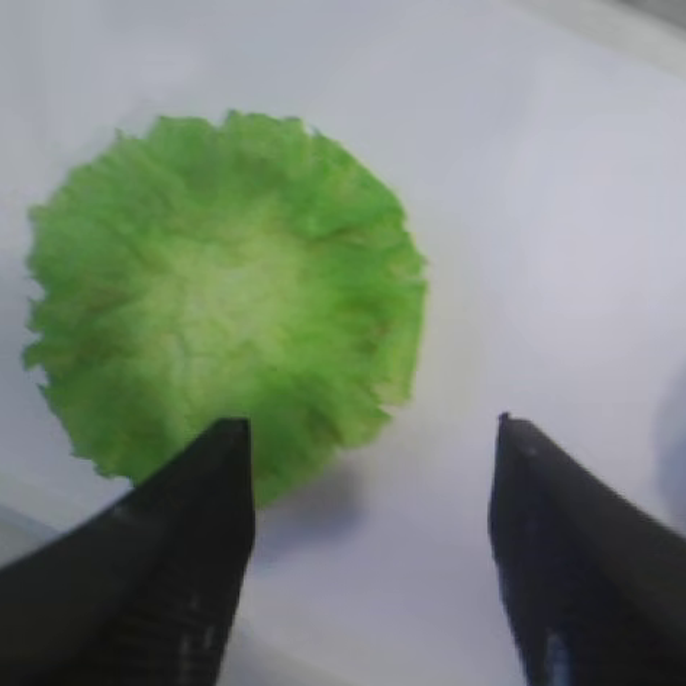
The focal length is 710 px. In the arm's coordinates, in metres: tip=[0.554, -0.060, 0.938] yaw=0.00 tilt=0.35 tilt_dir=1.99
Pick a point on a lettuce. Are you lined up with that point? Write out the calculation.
Lettuce: pixel (226, 298)
Spot straight below the gripper: (411, 394)
Gap right in the picture ≈ -0.054 m
Gap up in the picture ≈ 0.028 m
Picture right, in the arm's axes = (cos(yaw), sin(yaw)) = (cos(0.00), sin(0.00)) = (1.000, 0.000)
Picture up, in the arm's axes = (-sin(yaw), cos(yaw)) = (0.000, 1.000)
Move = gap right * picture right + gap up * picture up = -0.054 * (1.000, 0.000) + 0.028 * (0.000, 1.000) = (-0.054, 0.028) m
Goal = tip + move = (0.554, -0.060) + (-0.054, 0.028) = (0.500, -0.032) m
Length of the move = sqrt((-0.054)^2 + 0.028^2) = 0.061 m
Lined up (within 0.02 m)? 0.061 >= 0.02, so no
